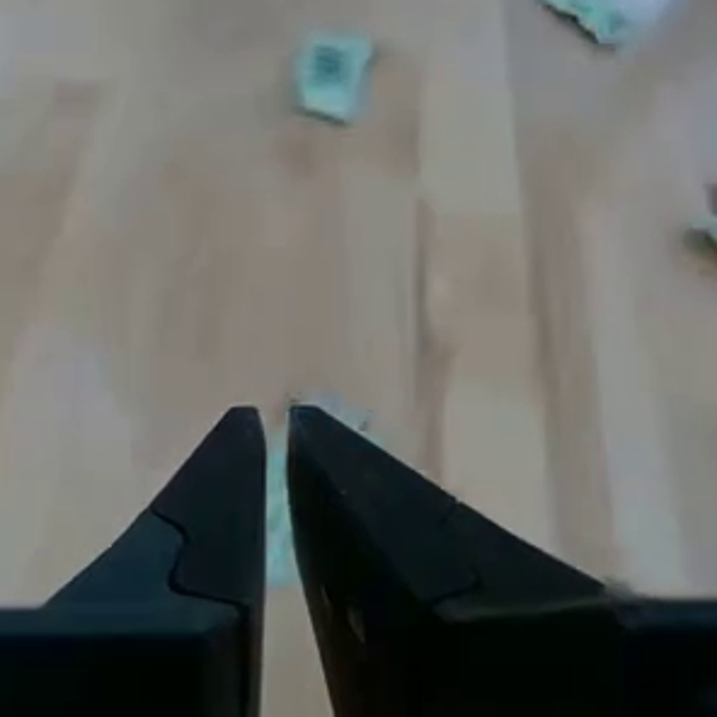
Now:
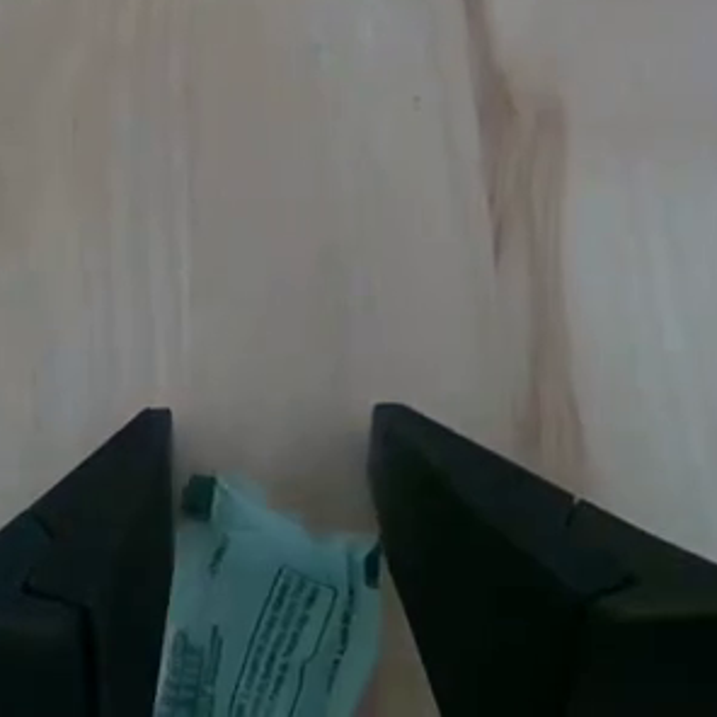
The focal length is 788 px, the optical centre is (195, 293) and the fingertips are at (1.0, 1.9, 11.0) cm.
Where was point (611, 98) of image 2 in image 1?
[472, 353]
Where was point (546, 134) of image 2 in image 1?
[443, 361]
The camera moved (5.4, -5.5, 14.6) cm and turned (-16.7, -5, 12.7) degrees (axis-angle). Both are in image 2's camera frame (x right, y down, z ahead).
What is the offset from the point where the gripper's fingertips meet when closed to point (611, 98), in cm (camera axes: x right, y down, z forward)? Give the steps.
In image 1: (472, 353)
Lens distortion: small
Corrected for the turn = (472, 353) rotated by (16.7, 5, -12.7) degrees = (543, 44)
Parallax in x = 543 - 611 = -68 px
Pixels from centre = 543 - 195 = 348 px
Depth = (focal length * move right - pixels from centre * move ahead) / parallax = (788 * 5.4 - 348 * 14.6) / (-68) = (4255.2 - 5080.8) / (-68) = -825.6 / (-68) = 12.1 cm
Right of the camera = (x - centre x) * depth / focal length = (611 - 195) * 12.1 / 788 = 6.4 cm
Down from the camera = (y - centre y) * depth / focal length = (98 - 293) * 12.1 / 788 = -3.0 cm
Offset = (right, down, depth) - fingertips = (6.4, -3.0, 12.1) - (1.0, 1.9, 11.0) = (5.4, -4.9, 1.1) cm
Between the fingers? no
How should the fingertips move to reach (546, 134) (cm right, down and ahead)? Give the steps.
In image 1: (443, 361)
Lens distortion: small
Corrected for the turn = (443, 361) rotated by (16.7, 5, -12.7) degrees = (512, 60)
Parallax in y = 60 - 134 = -74 px
Pixels from centre = 60 - 293 = -233 px
Depth = (focal length * move down - pixels from centre * move ahead) / parallax = (788 * (-5.5) - (-233) * 14.6) / (-74) = (-4334 - (-3401.8)) / (-74) = -932.2 / (-74) = 12.6 cm
Right of the camera = (x - centre x) * depth / focal length = (546 - 195) * 12.6 / 788 = 5.6 cm
Down from the camera = (y - centre y) * depth / focal length = (134 - 293) * 12.6 / 788 = -2.5 cm
Offset = (right, down, depth) - fingertips = (5.6, -2.5, 12.6) - (1.0, 1.9, 11.0) = (4.6, -4.4, 1.6) cm
Between the fingers? no
